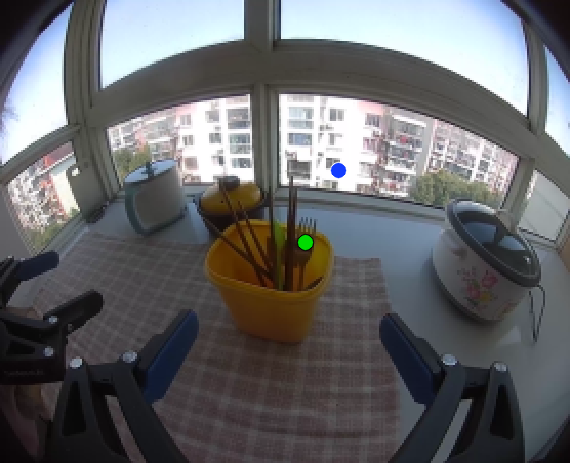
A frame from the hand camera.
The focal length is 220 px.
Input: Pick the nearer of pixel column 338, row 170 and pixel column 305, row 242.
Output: Pixel column 305, row 242.
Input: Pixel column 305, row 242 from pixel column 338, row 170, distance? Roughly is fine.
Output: 39 cm.
